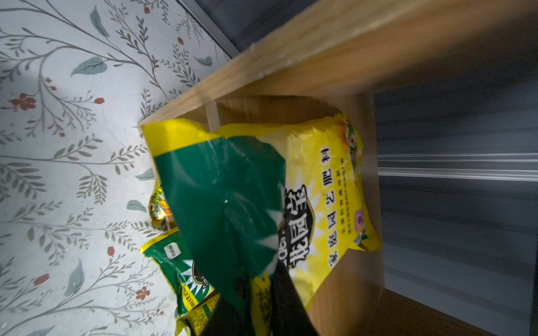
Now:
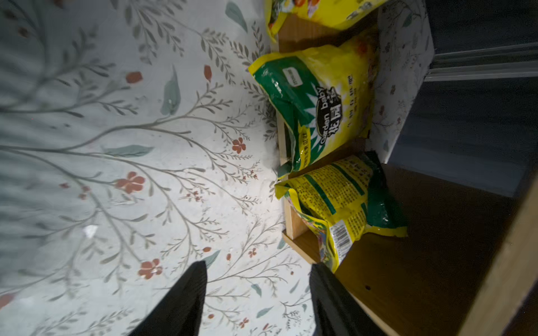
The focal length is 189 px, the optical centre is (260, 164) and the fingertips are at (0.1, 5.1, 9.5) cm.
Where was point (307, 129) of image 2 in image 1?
[185, 285]
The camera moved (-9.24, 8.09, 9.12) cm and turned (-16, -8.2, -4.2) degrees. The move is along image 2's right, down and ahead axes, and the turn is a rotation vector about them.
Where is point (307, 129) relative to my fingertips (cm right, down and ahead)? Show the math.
In image 1: (185, 285)
Lens distortion: small
With the camera's turn undone = (185, 285) rotated by (16, 8.2, 4.2) degrees = (216, 213)
Shift in x = 216 - 307 = -91 px
Pixels from centre = 216 - 260 = -44 px
Depth = (focal length * move right - pixels from centre * move ahead) / shift = (189 * (-9.24) - (-44) * 9.12) / (-91) = (-1746.36 - (-401.28)) / (-91) = -1345.08 / (-91) = 14.8 cm
Right of the camera = (x - centre x) * depth / focal length = (307 - 260) * 14.8 / 189 = 3.7 cm
Down from the camera = (y - centre y) * depth / focal length = (129 - 164) * 14.8 / 189 = -2.7 cm
From the fingertips = (right, down, depth) - fingertips = (3.7, -2.7, 14.8) - (0.1, 5.1, 9.5) = (3.6, -7.8, 5.3) cm
Between the fingers? no
